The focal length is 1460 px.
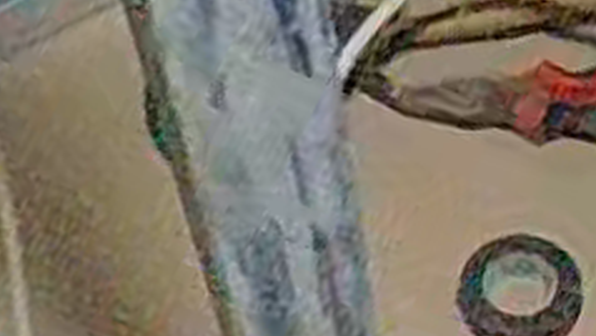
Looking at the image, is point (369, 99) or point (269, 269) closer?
point (269, 269)

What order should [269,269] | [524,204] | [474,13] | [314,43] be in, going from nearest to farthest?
[314,43] < [269,269] < [524,204] < [474,13]

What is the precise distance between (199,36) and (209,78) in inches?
0.43

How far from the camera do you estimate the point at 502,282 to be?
0.75 metres

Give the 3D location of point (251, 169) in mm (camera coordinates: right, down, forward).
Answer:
(-9, 0, 299)

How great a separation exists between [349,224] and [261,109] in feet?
0.16

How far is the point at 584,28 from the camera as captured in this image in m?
0.88

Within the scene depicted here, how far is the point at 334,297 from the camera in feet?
1.12

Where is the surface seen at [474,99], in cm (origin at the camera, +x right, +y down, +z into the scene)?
(10.2, -4.0, 84.0)

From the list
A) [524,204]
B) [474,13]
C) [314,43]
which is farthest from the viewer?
[474,13]

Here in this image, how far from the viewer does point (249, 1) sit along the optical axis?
0.27 metres

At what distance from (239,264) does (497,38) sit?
1.938ft

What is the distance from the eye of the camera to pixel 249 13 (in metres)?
0.27

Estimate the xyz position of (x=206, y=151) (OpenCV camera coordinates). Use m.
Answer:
(-0.018, -0.003, 0.290)

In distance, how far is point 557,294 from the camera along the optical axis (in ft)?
2.49

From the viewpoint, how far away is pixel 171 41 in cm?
26.9

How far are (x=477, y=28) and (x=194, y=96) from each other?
0.62 meters

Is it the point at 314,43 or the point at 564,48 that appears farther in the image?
the point at 564,48

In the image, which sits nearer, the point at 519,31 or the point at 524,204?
the point at 524,204

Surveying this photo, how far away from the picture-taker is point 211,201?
0.30m

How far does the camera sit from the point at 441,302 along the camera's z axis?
2.452ft

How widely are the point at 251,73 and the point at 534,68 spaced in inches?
23.27

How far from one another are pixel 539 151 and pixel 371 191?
0.10 m
